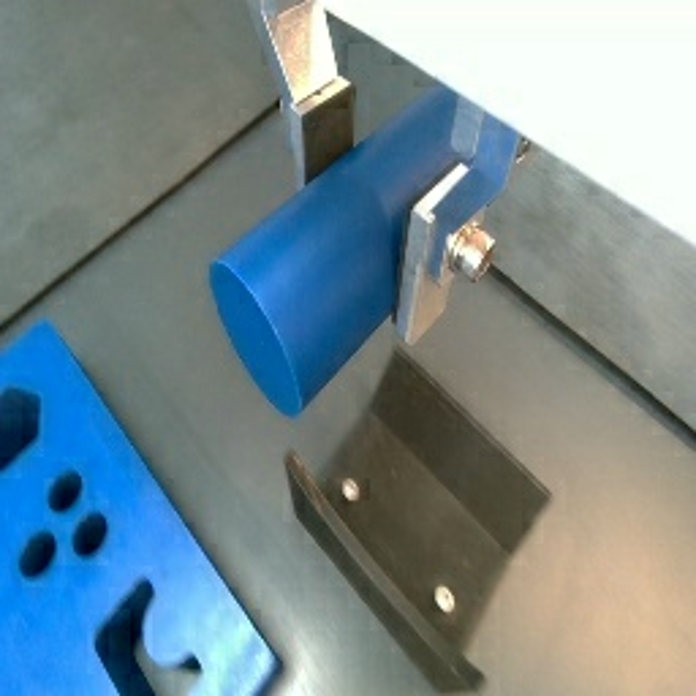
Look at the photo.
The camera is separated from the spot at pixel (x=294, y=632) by 25.6 centimetres.
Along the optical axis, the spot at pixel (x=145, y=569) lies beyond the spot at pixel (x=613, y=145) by 15.9 centimetres.
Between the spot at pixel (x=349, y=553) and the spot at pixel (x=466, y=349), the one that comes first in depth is the spot at pixel (x=349, y=553).
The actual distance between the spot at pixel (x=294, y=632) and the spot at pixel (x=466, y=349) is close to 19.9 centimetres.
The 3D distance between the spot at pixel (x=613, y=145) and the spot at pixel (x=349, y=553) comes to 19.6 centimetres.
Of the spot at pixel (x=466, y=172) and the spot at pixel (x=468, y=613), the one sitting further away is the spot at pixel (x=468, y=613).
